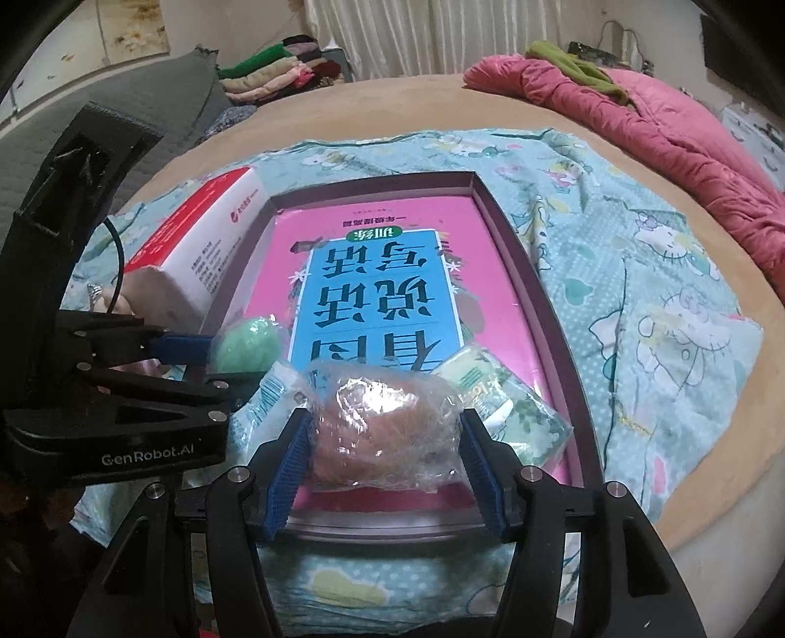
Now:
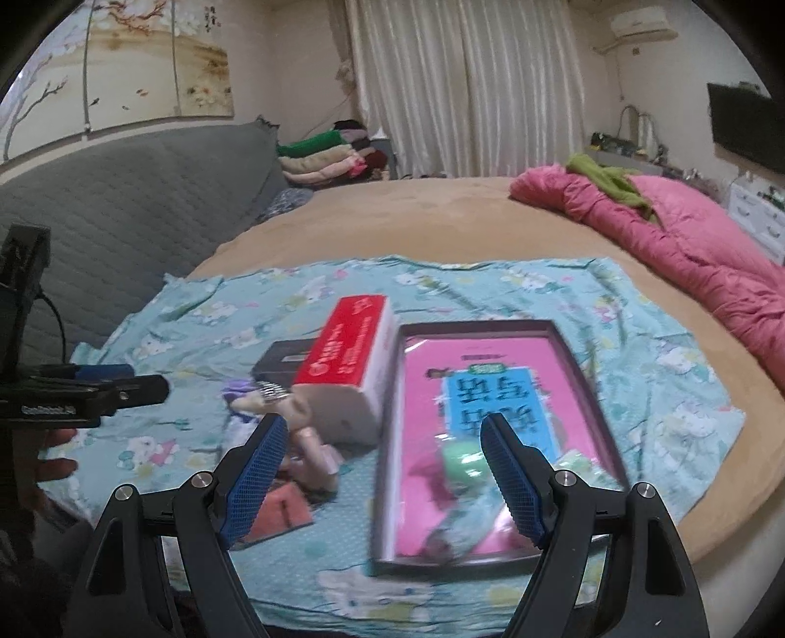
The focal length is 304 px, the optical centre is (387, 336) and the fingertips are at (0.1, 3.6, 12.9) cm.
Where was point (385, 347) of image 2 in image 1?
[233, 220]
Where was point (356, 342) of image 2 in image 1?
[184, 218]
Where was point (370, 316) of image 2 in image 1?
[216, 189]
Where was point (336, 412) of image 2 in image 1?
[158, 302]
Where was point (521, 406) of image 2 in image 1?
[410, 278]
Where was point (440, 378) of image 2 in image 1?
[308, 251]
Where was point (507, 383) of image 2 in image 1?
[397, 248]
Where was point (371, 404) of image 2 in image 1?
[181, 285]
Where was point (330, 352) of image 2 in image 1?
[158, 235]
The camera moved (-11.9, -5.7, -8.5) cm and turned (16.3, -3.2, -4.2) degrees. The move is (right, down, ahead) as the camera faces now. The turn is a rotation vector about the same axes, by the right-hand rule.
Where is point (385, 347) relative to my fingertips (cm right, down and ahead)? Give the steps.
Match in image 1: (233, 220)
Lens distortion: too large to triangulate
Estimated depth ≈ 34.7 cm
Right of the camera = (x − centre x) × depth ÷ focal length = (385 − 387) × 34.7 ÷ 304 = -0.2 cm
Down from the camera = (y − centre y) × depth ÷ focal length = (347 − 336) × 34.7 ÷ 304 = 1.3 cm
Offset = (right, down, depth) − fingertips = (-0.2, 1.3, 34.7) − (0.1, 3.6, 12.9) = (-0.3, -2.3, 21.8) cm
If I closed now, would that point be between the fingertips? no
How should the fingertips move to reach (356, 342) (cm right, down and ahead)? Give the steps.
Match in image 1: (184, 218)
Lens distortion: too large to triangulate
Estimated depth ≈ 31.3 cm
Right of the camera = (x − centre x) × depth ÷ focal length = (356 − 387) × 31.3 ÷ 304 = -3.2 cm
Down from the camera = (y − centre y) × depth ÷ focal length = (342 − 336) × 31.3 ÷ 304 = 0.6 cm
Offset = (right, down, depth) − fingertips = (-3.2, 0.6, 31.3) − (0.1, 3.6, 12.9) = (-3.3, -3.0, 18.4) cm
If I closed now, would that point be between the fingertips? no
